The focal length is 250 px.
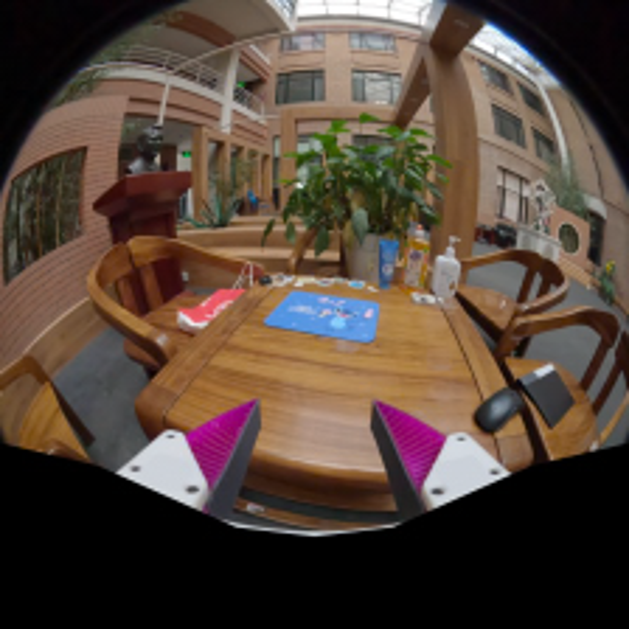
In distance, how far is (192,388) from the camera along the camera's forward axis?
1.243ft

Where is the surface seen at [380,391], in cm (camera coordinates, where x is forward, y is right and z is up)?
(38.7, 11.0, -13.0)

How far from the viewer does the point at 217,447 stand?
96 mm

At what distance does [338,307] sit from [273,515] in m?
0.66

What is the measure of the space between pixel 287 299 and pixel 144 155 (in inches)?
62.01

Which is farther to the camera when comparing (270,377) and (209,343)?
(209,343)

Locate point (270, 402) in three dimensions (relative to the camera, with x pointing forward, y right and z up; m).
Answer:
(0.364, -0.069, -0.140)

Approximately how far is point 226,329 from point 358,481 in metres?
0.43

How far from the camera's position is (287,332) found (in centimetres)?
54.6

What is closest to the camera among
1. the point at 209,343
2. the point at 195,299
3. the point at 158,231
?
the point at 209,343

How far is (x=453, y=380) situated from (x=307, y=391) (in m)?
0.28

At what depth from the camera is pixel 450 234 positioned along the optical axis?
1580mm

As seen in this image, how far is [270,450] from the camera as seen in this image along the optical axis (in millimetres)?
288

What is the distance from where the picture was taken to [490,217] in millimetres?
5231

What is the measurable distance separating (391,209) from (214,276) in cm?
159.8

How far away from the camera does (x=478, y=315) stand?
1033mm

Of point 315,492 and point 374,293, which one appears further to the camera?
point 374,293

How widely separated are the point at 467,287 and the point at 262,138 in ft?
24.76

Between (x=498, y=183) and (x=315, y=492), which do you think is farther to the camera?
(x=498, y=183)

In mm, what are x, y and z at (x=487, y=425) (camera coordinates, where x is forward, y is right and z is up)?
(283, 272, -176)

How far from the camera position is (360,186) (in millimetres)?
1064

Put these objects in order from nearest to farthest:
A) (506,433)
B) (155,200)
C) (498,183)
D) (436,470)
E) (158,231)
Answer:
1. (436,470)
2. (506,433)
3. (155,200)
4. (158,231)
5. (498,183)

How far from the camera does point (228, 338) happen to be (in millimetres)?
523
